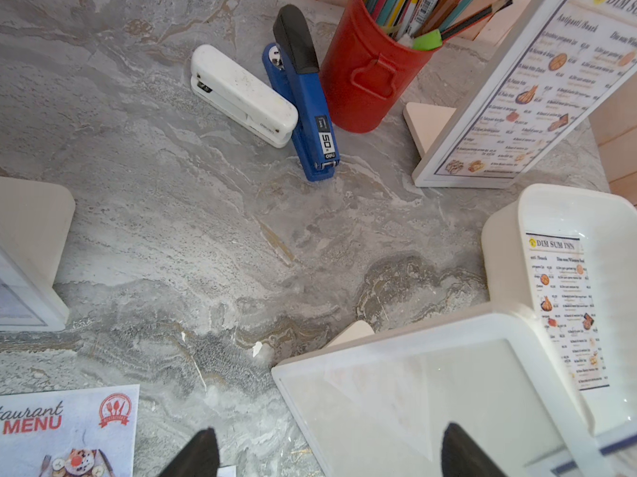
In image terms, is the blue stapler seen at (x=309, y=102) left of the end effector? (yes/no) yes
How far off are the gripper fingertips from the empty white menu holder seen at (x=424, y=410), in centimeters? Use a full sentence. The separation between the fingertips and the empty white menu holder seen at (x=424, y=410) measures 6.7cm.
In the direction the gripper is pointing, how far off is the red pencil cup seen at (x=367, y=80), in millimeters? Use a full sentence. In the pointing direction, the distance still to close between the jaws and the red pencil cup seen at (x=367, y=80) is 271mm.
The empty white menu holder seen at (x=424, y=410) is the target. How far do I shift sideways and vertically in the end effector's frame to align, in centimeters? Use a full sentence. The alignment correction needed for the empty white menu holder seen at (x=424, y=410) in the end effector's frame is 4.4cm to the right and 3.5cm down.
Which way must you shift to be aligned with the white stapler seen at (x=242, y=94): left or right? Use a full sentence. In the photo, the white stapler seen at (x=242, y=94) is found to the left of the gripper.
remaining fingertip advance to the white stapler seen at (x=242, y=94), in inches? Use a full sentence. Projected onto the approach axis, the distance from the fingertips to the white stapler seen at (x=242, y=94) comes to 10.1in.
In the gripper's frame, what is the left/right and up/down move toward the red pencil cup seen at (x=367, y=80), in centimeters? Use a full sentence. To line the gripper up with the red pencil cup seen at (x=367, y=80) in its own frame, it should move 3.5cm to the right and 9.3cm up.
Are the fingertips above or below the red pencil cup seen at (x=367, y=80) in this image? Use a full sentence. In the image, the fingertips are below the red pencil cup seen at (x=367, y=80).
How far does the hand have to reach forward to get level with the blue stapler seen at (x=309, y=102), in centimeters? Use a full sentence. The axial distance from the jaws to the blue stapler seen at (x=309, y=102) is 26.9cm.
